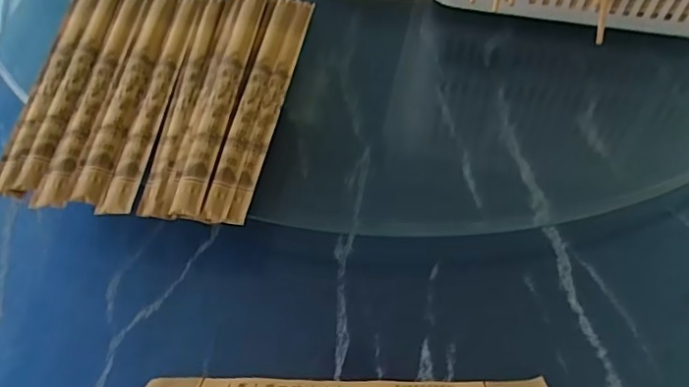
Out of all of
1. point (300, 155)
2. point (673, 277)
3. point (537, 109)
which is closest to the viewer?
point (673, 277)

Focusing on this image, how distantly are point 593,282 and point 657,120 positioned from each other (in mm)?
248

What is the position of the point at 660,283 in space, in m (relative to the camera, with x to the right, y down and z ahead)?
(0.236, 0.067, 0.419)

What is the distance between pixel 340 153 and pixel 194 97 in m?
0.133

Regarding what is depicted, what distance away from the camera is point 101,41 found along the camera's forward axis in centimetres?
53.9

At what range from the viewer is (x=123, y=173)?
1.461 ft

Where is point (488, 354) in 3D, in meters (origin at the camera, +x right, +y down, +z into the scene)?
(0.100, 0.112, 0.392)

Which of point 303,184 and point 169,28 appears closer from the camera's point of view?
point 303,184

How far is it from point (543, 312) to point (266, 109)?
0.271 metres

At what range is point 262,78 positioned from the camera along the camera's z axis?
0.500 meters

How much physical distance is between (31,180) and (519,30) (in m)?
0.462

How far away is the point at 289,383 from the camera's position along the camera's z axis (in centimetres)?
37.8

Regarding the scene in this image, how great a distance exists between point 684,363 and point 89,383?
0.407 meters

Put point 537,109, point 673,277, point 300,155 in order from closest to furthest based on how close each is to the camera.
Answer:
point 673,277 → point 300,155 → point 537,109

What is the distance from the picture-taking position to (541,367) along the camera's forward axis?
0.384 metres

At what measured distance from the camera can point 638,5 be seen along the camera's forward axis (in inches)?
20.08

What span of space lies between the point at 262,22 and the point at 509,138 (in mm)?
251

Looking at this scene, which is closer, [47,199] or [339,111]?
[47,199]

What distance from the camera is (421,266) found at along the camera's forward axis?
436 millimetres

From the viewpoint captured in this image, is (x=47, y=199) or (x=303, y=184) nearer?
(x=47, y=199)

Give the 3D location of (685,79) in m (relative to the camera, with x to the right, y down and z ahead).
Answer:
(0.331, -0.111, 0.554)

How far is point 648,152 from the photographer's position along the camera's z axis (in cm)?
59.1

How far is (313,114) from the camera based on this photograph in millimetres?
535
